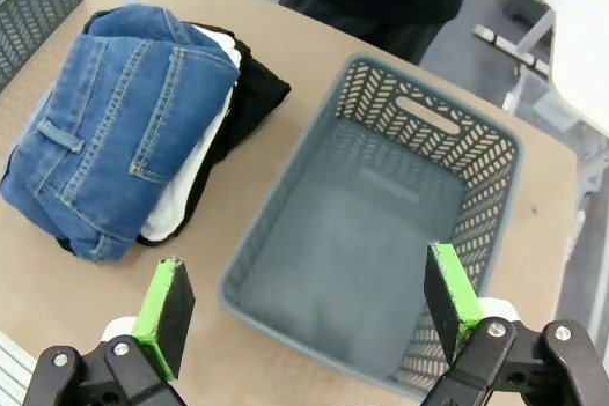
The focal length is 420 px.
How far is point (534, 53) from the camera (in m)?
1.965
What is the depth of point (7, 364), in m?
0.343
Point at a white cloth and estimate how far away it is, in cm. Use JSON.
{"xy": [168, 214], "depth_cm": 43.0}
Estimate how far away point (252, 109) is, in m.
0.511
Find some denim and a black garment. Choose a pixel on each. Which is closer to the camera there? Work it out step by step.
Denim: pixel (145, 81), depth: about 36.8 cm
Black garment: pixel (408, 41), depth: about 78.8 cm
Comparison: 36.8 < 78.8
Answer: denim
